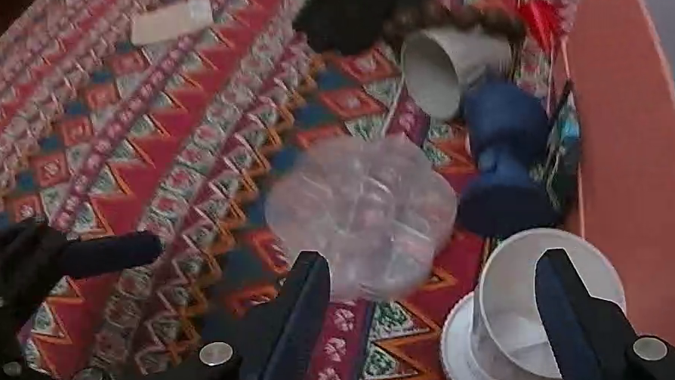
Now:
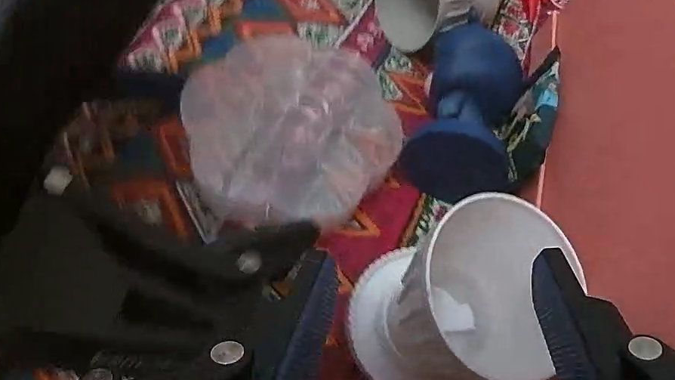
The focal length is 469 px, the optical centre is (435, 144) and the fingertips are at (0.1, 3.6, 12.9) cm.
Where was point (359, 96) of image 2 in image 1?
[412, 172]
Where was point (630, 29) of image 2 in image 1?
[616, 50]
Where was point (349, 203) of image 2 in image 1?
[426, 263]
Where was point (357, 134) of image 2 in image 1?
[419, 205]
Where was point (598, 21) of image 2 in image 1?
[591, 45]
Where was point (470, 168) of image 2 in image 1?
[517, 209]
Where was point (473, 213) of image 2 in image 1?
[520, 248]
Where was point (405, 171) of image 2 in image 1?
[466, 225]
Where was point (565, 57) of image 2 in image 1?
[576, 85]
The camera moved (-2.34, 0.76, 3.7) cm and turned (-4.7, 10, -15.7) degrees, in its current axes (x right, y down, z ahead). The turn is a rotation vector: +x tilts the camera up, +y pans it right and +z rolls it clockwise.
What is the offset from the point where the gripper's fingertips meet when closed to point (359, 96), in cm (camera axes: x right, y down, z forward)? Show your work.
Same point in image 1: (412, 172)
Lens distortion: too large to triangulate
Depth ~ 22.2 cm
Right of the camera = (x - centre x) * depth / focal length = (359 - 435) * 22.2 / 469 = -3.6 cm
Down from the camera = (y - centre y) * depth / focal length = (96 - 144) * 22.2 / 469 = -2.3 cm
From the fingertips = (right, down, depth) - fingertips = (-3.6, -2.3, 22.2) - (0.1, 3.6, 12.9) = (-3.7, -5.9, 9.3) cm
If I closed now, would that point be between the fingertips? no
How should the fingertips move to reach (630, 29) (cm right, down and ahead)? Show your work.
Same point in image 1: (616, 50)
Lens distortion: large, but it mostly cancels out here
Corrected for the turn = (616, 50) rotated by (4.7, -10, 15.7) degrees = (553, 56)
Shift in x = 553 - 630 = -77 px
Pixels from centre = 553 - 435 = 118 px
Depth = (focal length * move right - pixels from centre * move ahead) / shift = (469 * (-2.34) - 118 * 3.7) / (-77) = (-1097.46 - 436.6) / (-77) = -1534.06 / (-77) = 19.9 cm
Right of the camera ~ 9.0 cm
Down from the camera ~ -5.4 cm
From the fingertips = (right, down, depth) - fingertips = (9.0, -5.4, 19.9) - (0.1, 3.6, 12.9) = (8.9, -9.0, 7.0) cm
If I closed now, would that point be between the fingertips? no
